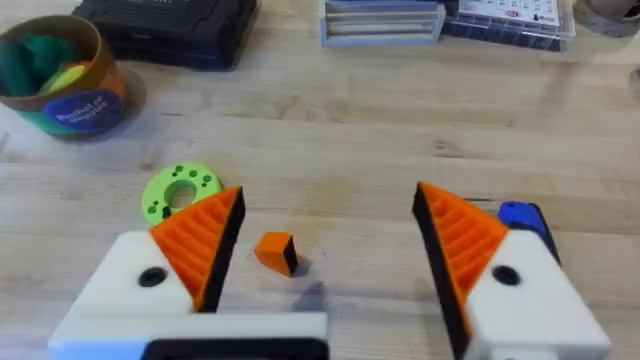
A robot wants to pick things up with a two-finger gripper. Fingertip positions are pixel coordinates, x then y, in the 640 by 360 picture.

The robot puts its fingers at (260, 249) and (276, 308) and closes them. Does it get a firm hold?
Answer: No

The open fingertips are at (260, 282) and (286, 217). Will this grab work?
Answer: Yes

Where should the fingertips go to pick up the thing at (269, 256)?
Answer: [[264, 268], [285, 229]]

